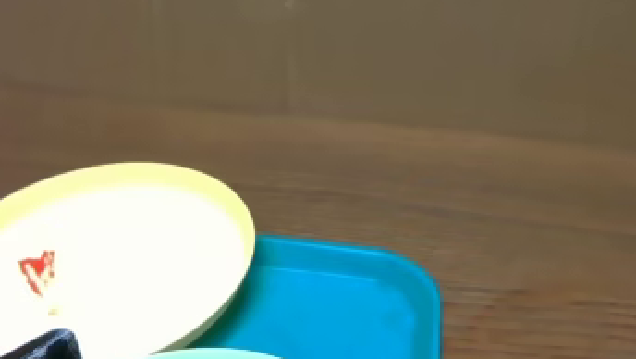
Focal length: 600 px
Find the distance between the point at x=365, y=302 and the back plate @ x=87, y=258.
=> About 18.2 cm
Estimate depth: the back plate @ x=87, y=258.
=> About 40.6 cm
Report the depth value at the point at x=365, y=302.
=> About 37.8 cm
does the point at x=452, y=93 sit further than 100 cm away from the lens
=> Nope
